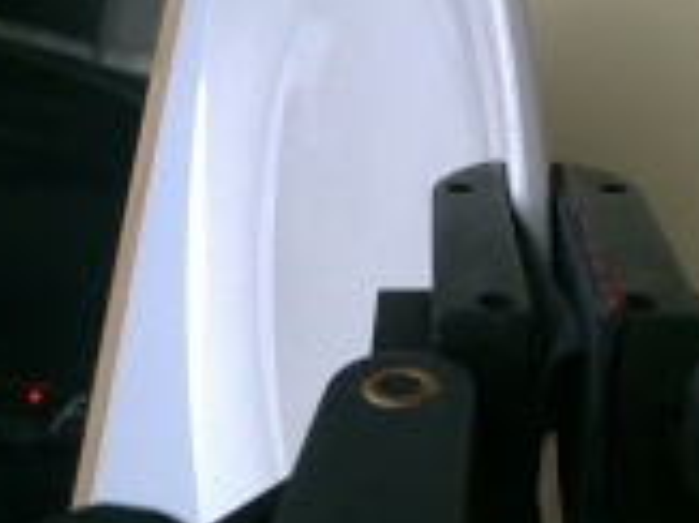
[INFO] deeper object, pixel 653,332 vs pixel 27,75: Pixel 27,75
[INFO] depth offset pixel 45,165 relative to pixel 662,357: 160.5cm
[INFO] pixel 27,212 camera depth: 171.2cm
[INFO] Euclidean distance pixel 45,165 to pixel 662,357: 170.8cm
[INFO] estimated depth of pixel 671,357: 7.5cm
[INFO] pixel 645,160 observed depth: 19.8cm
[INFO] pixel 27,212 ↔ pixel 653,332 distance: 174.3cm
